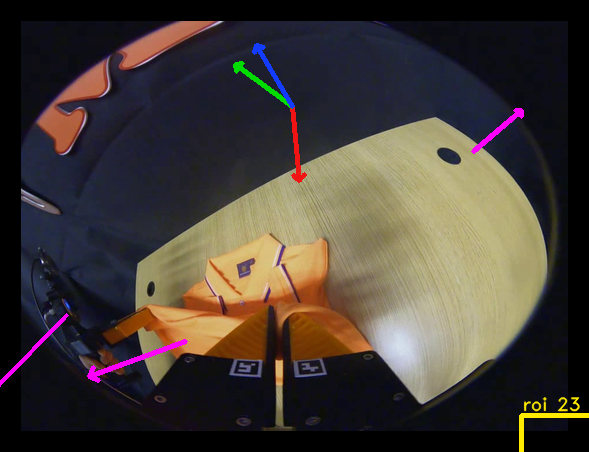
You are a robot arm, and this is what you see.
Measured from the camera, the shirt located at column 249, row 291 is eleven inches away.
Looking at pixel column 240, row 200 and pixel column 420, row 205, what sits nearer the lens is pixel column 420, row 205.
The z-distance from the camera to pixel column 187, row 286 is fourteen inches.
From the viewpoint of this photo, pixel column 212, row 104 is eight inches away.
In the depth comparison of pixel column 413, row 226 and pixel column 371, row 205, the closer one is pixel column 413, row 226.
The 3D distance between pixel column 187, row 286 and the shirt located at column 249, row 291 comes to seven inches.
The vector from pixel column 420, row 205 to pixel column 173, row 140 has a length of sixteen inches.
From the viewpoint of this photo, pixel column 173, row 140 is nine inches away.
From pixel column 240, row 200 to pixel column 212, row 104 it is ten inches.
